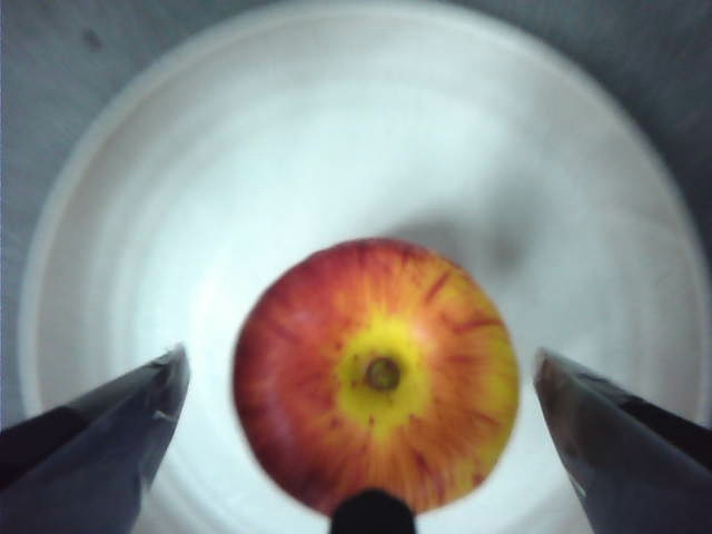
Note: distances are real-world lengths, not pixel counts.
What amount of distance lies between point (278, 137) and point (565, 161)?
0.287 feet

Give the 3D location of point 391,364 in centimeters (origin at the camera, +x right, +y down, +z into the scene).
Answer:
(0.5, 2.1, 10.4)

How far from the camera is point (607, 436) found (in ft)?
0.34

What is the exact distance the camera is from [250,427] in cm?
10.7

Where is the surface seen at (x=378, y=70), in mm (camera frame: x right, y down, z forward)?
(4, -57, 148)

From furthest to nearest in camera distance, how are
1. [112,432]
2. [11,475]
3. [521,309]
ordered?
[521,309], [112,432], [11,475]

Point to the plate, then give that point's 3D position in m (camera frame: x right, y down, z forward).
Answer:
[135,200], at (-0.072, -0.020, 0.158)

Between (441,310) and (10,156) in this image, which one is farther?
(10,156)

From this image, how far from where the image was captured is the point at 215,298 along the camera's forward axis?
0.17 m

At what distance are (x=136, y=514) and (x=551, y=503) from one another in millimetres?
120

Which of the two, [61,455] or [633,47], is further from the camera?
[633,47]

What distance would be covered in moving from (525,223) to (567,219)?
0.01 meters

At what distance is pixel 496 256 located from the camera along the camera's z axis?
162mm

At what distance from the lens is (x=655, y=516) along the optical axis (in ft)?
0.29

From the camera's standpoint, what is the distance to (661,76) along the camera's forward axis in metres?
0.16

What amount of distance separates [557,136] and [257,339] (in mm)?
102

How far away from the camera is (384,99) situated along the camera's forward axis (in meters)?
0.15

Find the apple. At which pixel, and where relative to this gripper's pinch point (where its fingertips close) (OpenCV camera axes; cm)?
[377, 377], offset (0.3, -0.3, -2.9)

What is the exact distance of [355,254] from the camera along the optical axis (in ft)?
0.35
